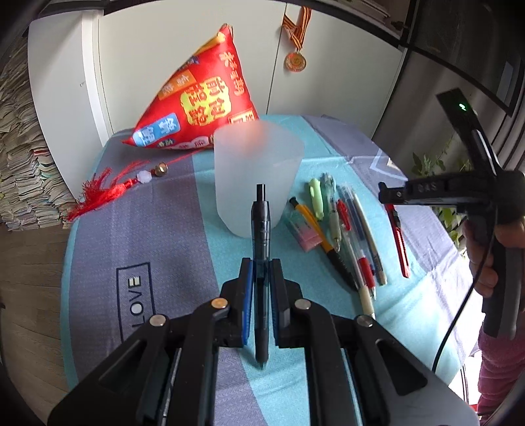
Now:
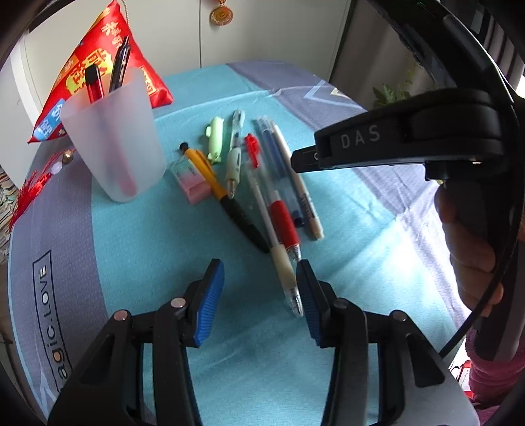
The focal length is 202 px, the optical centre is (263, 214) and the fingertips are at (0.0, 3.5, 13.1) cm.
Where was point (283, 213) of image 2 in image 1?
[366, 266]
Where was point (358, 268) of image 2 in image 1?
[403, 306]
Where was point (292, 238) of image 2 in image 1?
[371, 282]
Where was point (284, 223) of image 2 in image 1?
[367, 272]
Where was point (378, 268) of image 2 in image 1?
[413, 307]
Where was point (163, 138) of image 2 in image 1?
[275, 187]
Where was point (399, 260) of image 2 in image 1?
[426, 303]
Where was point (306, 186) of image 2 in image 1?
[378, 249]
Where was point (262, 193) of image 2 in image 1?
[354, 250]
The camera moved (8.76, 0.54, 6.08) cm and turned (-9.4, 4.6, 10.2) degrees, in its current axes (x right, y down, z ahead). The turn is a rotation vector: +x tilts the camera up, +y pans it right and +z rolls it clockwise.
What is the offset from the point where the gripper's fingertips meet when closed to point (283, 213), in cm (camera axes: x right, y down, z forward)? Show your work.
In image 1: (366, 266)
Lens distortion: too large to triangulate
Depth ≈ 14.6 cm
Right of the camera = (x - centre x) * depth / focal length = (283 - 263) * 14.6 / 202 = 1.4 cm
Down from the camera = (y - centre y) * depth / focal length = (213 - 214) * 14.6 / 202 = -0.1 cm
Offset = (right, down, depth) - fingertips = (1.4, -0.1, 14.6) - (0.0, 3.5, 13.1) = (1.4, -3.6, 1.5) cm
Between the fingers? no
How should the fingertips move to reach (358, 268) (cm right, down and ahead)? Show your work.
In image 1: (403, 306)
Lens distortion: too large to triangulate
Depth ≈ 13.6 cm
Right of the camera ≈ 7.2 cm
Down from the camera ≈ 4.1 cm
Offset = (right, down, depth) - fingertips = (7.2, 4.1, 13.6) - (0.0, 3.5, 13.1) = (7.2, 0.6, 0.5) cm
Between the fingers? no
